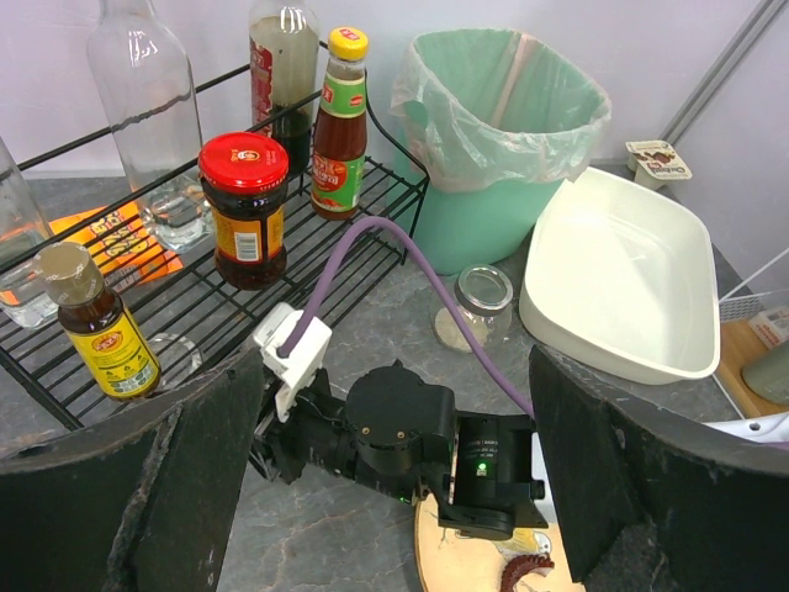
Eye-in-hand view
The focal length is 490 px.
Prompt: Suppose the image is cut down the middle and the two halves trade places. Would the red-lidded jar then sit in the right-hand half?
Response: Yes

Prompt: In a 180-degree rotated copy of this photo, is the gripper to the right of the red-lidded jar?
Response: No

